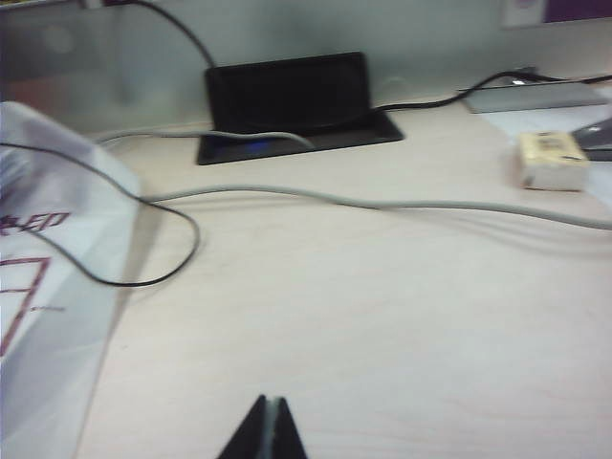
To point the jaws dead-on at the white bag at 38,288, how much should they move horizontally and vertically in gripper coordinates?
Go 19 centimeters to the left and 11 centimeters down.
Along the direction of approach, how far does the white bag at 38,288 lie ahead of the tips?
About 19 centimeters along the axis.
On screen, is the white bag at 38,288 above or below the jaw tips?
The white bag at 38,288 appears above the jaw tips in the picture.
